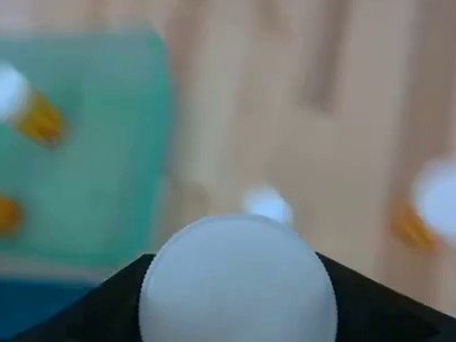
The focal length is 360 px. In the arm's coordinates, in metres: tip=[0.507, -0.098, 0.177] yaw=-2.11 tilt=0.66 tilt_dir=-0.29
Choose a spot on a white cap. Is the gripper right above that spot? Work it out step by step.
White cap: pixel (238, 308)
Where the gripper would land: (227, 268)
Offset right in the image: about 0.006 m
Offset up in the image: about -0.012 m
Image right, in the arm's axes = (cos(yaw), sin(yaw)) = (cos(-2.11), sin(-2.11)) = (-0.513, -0.858)
Image up, in the arm's axes = (-sin(yaw), cos(yaw)) = (0.858, -0.513)
Move = offset right * image right + offset up * image up = 0.006 * (-0.513, -0.858) + (-0.012) * (0.858, -0.513) = (-0.013, 0.001) m
Target = tip + move = (0.507, -0.098) + (-0.013, 0.001) = (0.494, -0.097) m
Distance to move = sqrt((-0.013)^2 + 0.001^2) = 0.013 m
Lined up (within 0.02 m)? 0.013 < 0.02, so yes
